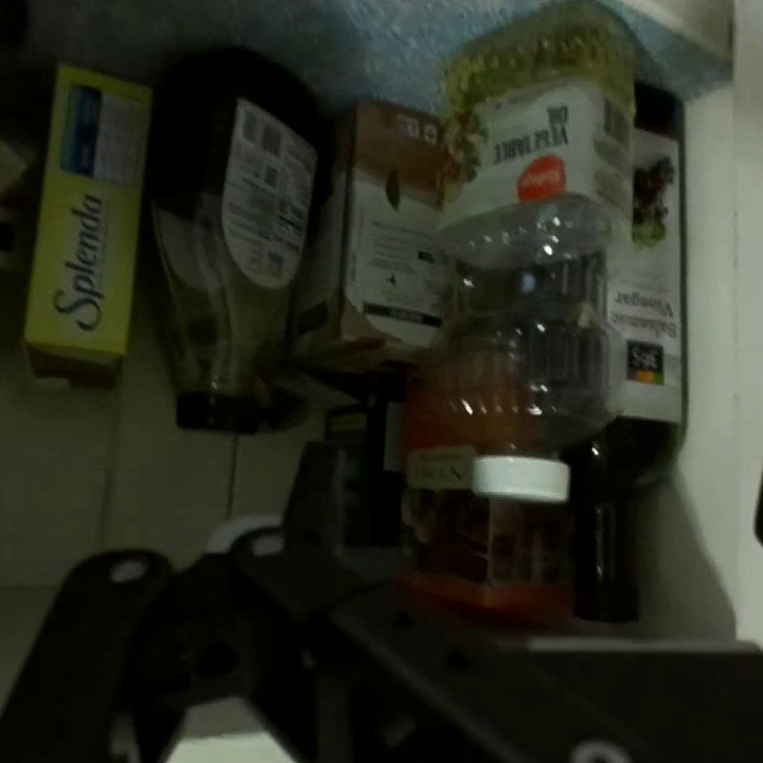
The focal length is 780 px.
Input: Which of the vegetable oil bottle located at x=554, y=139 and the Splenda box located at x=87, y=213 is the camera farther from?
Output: The Splenda box
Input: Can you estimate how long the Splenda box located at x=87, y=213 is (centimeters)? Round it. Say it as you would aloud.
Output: Sixteen centimetres
